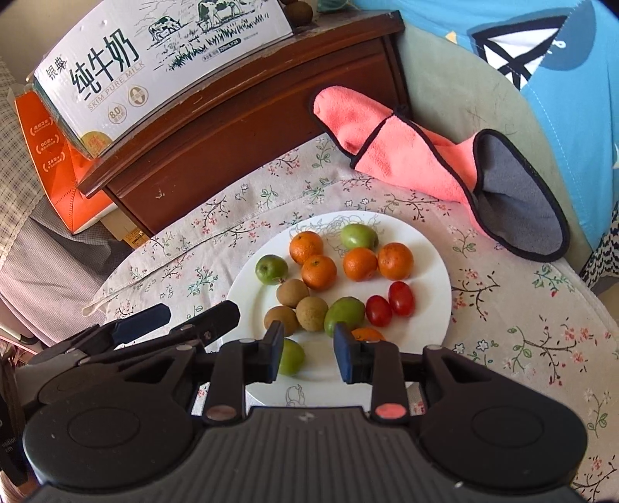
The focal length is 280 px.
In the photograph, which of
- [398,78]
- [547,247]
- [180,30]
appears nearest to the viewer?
[547,247]

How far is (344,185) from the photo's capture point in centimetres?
35.6

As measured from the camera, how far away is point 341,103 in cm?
30.9

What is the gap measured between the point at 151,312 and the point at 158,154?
0.728 ft

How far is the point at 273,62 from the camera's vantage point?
27.4 cm

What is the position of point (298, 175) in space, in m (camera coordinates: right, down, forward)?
(-0.009, -0.109, 0.361)

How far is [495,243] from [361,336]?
158mm

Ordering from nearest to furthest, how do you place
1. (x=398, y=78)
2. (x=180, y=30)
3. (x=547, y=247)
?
1. (x=547, y=247)
2. (x=180, y=30)
3. (x=398, y=78)

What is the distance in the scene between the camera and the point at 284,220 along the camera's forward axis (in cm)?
34.9

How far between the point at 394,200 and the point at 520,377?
221 mm

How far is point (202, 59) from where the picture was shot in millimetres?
293

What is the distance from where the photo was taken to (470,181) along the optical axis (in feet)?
0.824

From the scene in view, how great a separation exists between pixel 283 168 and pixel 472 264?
254mm

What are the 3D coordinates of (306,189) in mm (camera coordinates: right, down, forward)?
(1, -92, 366)

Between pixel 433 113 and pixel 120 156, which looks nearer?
pixel 120 156

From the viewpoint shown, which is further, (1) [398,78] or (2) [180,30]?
(1) [398,78]

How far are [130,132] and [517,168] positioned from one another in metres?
0.464

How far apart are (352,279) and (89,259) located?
0.571 meters

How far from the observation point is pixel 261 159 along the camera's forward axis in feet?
1.230

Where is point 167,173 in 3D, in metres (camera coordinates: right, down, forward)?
(-0.191, -0.119, 0.353)

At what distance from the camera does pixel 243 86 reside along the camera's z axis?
0.286 m

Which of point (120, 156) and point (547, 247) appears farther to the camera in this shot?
point (120, 156)

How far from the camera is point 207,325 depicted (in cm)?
14.9
